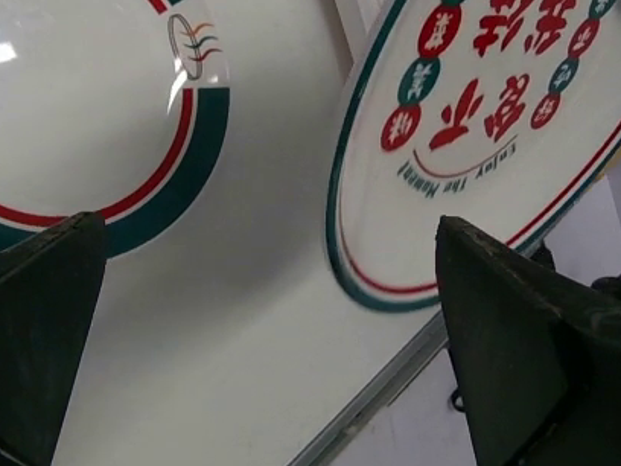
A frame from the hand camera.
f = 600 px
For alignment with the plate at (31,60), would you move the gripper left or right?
Left.
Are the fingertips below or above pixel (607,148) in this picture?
Below.
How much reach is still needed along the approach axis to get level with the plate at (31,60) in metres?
Approx. 0.154 m.
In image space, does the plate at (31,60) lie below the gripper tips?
No.
